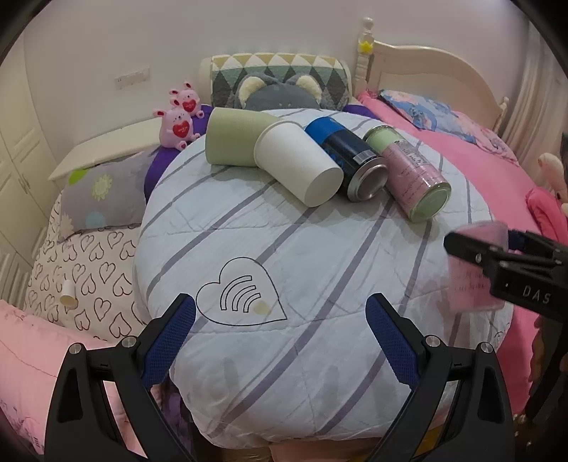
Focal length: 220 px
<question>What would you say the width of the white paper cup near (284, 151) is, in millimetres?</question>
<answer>About 57 mm, judging by the image.</answer>
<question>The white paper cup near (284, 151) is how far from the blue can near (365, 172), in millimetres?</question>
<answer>~86 mm</answer>
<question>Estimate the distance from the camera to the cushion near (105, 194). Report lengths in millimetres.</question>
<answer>I'd say 692 mm.</answer>
